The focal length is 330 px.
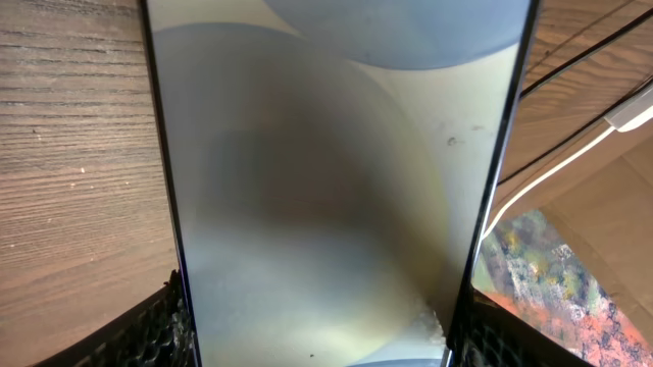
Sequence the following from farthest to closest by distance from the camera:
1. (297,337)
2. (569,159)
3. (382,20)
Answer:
(569,159) > (297,337) > (382,20)

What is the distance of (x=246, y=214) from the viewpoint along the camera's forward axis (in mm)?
75

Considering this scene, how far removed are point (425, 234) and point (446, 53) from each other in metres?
0.040

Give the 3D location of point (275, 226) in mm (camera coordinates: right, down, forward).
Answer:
(-12, 10, 77)

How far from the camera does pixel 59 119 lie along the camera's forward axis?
0.113 metres

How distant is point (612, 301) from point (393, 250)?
0.971 metres

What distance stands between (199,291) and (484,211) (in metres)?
0.072

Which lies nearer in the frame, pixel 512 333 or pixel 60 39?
pixel 512 333

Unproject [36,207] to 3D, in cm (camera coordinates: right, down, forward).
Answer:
(-12.6, 1.0, 14.2)

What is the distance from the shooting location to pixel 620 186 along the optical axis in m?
0.709

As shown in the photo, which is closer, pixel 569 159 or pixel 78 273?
pixel 78 273

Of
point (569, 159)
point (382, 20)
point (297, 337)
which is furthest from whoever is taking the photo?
point (569, 159)

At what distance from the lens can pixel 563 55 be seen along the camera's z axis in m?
0.224

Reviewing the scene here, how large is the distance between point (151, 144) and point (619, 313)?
1014mm

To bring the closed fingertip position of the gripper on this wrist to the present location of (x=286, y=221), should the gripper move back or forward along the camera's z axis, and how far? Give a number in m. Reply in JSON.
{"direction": "back", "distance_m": 0.019}

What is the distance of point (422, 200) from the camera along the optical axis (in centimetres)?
7.5

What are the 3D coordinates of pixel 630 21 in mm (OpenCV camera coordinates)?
(205, -110, 223)

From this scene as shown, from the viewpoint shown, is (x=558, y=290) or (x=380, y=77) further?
(x=558, y=290)

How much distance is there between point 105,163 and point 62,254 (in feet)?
0.260

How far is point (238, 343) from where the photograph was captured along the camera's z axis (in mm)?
90

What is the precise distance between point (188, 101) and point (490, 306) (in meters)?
0.080

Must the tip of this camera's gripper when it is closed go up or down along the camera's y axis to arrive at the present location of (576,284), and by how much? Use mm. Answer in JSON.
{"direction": "down", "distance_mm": 218}

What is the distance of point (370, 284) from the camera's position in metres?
0.084

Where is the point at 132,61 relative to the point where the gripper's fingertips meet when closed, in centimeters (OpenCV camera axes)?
(-6.3, -7.4, 1.2)

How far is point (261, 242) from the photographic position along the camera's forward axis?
78mm

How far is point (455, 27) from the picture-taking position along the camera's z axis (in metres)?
0.062

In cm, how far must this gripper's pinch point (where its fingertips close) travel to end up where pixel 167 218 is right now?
13.4
